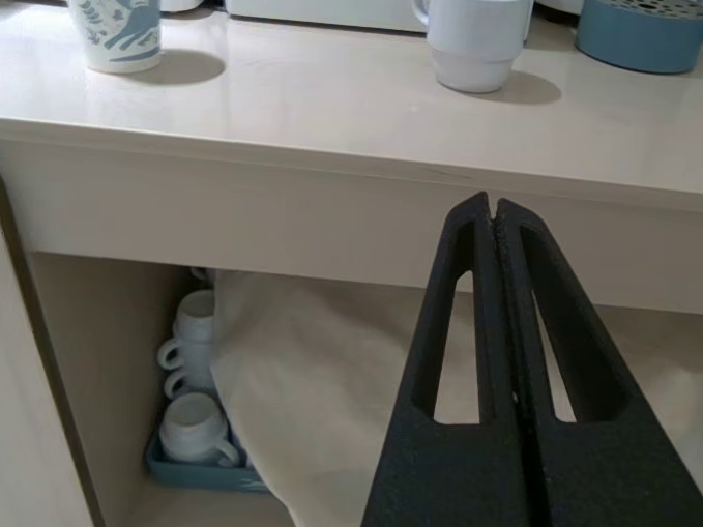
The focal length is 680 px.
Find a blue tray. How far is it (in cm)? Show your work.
Position in the image: (173, 474)
Endpoints: (145, 453), (250, 492)
Apparent span = √((250 - 145)² + (492 - 453)²) = 112 px
Actual span ≈ 12.4 cm
Distance = focal length · actual span / apparent span = 680 · 12.4 / 112 = 75.3 cm
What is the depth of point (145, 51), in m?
0.48
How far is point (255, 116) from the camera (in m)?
0.45
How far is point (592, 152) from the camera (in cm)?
46.6
